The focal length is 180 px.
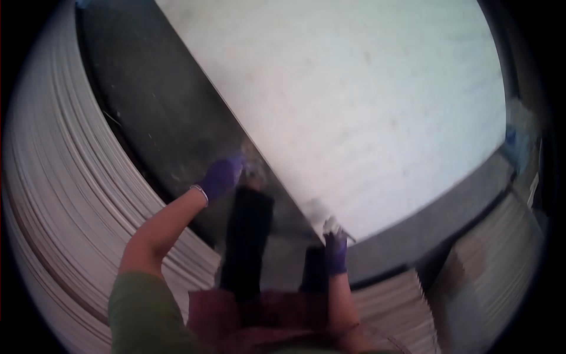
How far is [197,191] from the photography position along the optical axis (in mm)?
384

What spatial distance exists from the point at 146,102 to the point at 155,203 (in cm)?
50.2

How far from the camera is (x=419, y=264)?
107.8cm

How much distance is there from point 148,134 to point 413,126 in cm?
114.6

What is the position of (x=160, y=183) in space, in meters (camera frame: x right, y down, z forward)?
(-0.682, 0.067, 0.899)

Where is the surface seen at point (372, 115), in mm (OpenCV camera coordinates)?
(254, -151, 423)

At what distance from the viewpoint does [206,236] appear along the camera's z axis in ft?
3.444

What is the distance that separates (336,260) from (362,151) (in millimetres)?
318

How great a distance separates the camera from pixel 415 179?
510mm

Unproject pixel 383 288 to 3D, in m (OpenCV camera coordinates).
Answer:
(0.876, 0.961, 1.077)

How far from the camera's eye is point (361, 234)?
63.2cm

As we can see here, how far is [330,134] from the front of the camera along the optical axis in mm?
458

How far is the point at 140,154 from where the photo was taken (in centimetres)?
80.0

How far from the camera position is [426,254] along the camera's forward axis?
1064 millimetres

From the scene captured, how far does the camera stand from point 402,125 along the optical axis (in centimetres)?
42.4

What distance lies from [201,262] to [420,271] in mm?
1764
